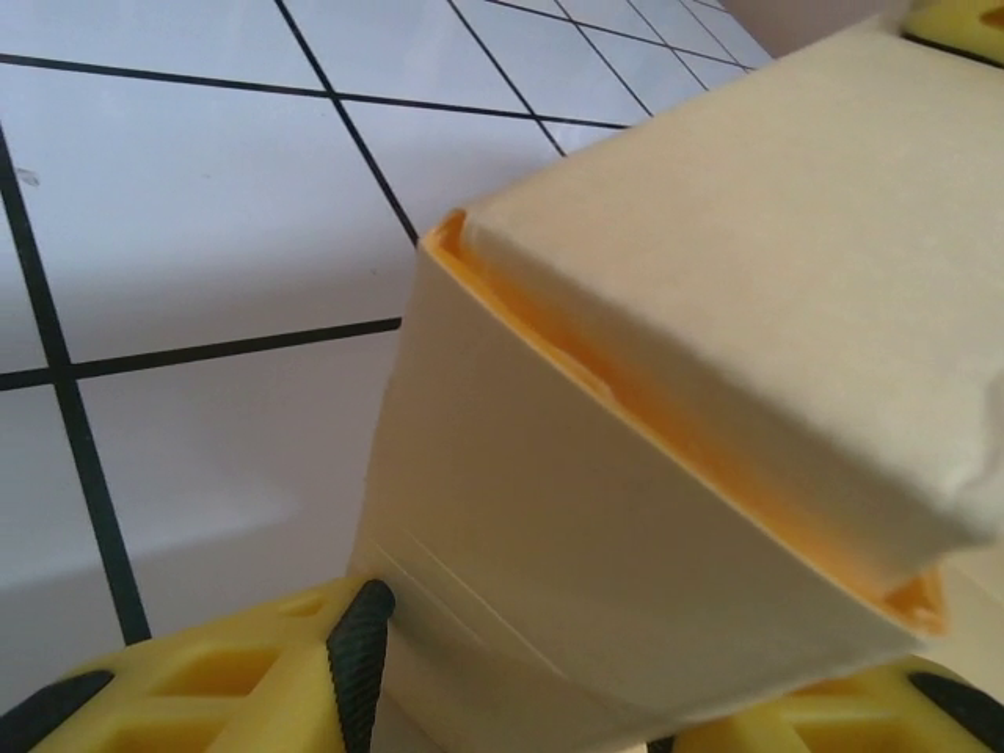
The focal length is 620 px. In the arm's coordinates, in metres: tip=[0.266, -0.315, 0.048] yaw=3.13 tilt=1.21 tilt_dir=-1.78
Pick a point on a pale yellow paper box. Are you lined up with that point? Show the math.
Pale yellow paper box: pixel (687, 446)
Going straight down, the gripper lands at: (409, 673)
Gap right in the image ≈ -0.016 m (measured in the arm's xy plane; from this camera angle, the point appears right of the landing spot)
Gap up in the image ≈ -0.009 m (measured in the arm's xy plane; from this camera angle, the point appears above the landing spot)
Image right, in the arm's axes = (cos(yaw), sin(yaw)) = (cos(3.13), sin(3.13)) = (-1.000, 0.012)
Image up, in the arm's axes = (-sin(yaw), cos(yaw)) = (-0.012, -1.000)
Move = gap right * image right + gap up * image up = -0.016 * (-1.000, 0.012) + (-0.009) * (-0.012, -1.000) = (0.016, 0.009) m
New position = tip + move = (0.266, -0.315) + (0.016, 0.009) = (0.282, -0.306) m
Distance to move = sqrt(0.016^2 + 0.009^2) = 0.018 m
Lined up (within 0.02 m)? 0.018 < 0.02, so yes
